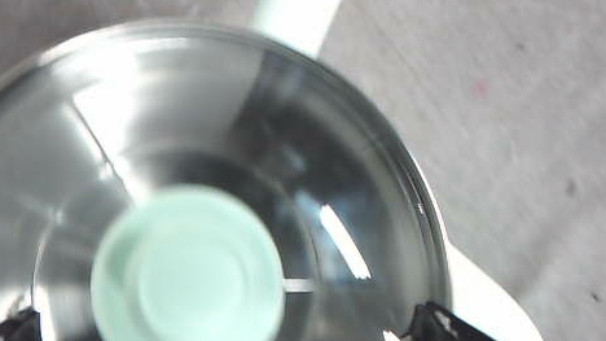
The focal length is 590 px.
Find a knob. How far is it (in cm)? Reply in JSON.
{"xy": [187, 288], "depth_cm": 12.7}
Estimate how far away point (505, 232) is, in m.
0.334
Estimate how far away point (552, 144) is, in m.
0.346
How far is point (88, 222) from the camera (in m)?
0.196
